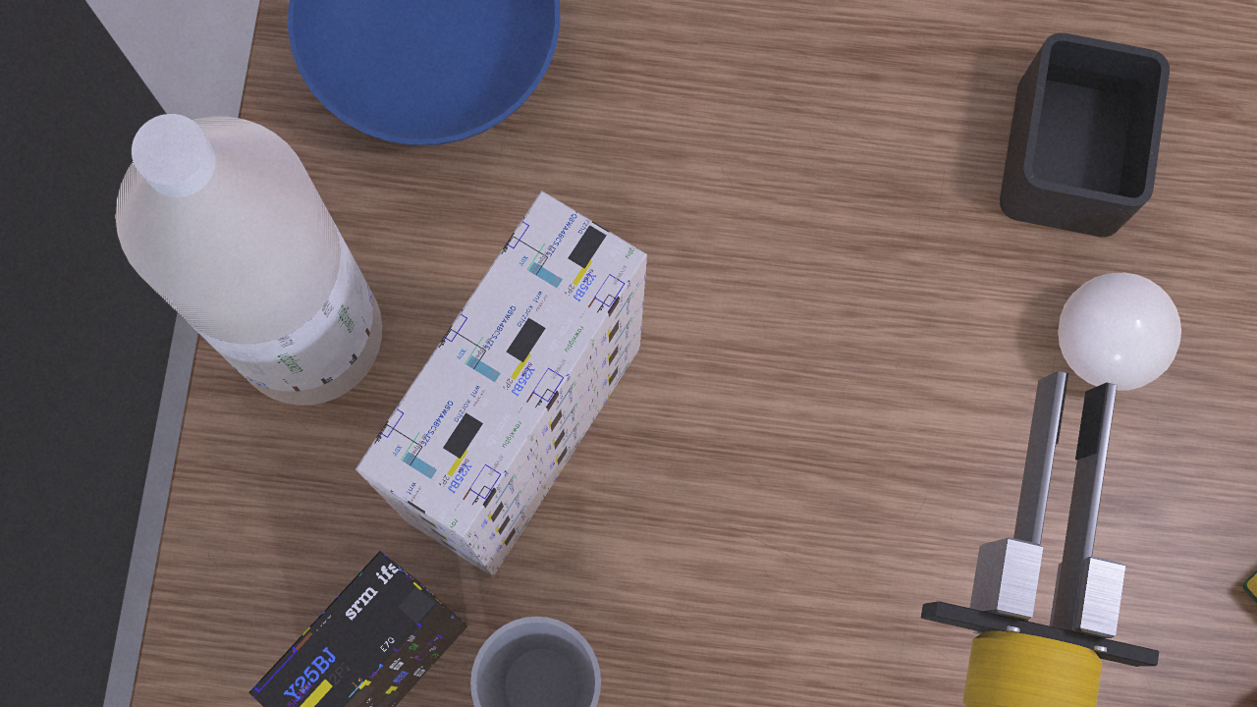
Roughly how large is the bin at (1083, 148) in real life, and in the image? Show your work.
Actual span ≈ 11.0 cm
Endpoints: (1070, 231), (1101, 40)
Span in the image = √((1101 - 1070)² + (231 - 40)²) = 193 px
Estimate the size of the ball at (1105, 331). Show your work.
Actual span ≈ 6.5 cm
Endpoints: (1058, 331), (1180, 331)
Span in the image = 1180 - 1058 = 122 px
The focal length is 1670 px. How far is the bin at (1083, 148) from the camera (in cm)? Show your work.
Depth = focal length · actual span / span in the image = 1670 · 11.0 / 193 = 95.2 cm
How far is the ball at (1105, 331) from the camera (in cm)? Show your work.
Depth = focal length · actual span / span in the image = 1670 · 6.5 / 122 = 89.0 cm
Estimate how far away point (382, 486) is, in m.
0.75
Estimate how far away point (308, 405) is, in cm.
96.1
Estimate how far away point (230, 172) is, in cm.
69.6
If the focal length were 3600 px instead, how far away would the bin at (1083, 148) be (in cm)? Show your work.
Depth = focal length · actual span / span in the image = 3600 · 11.0 / 193 = 205.2 cm
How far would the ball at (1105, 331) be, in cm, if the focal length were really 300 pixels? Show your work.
Depth = focal length · actual span / span in the image = 300 · 6.5 / 122 = 16.0 cm
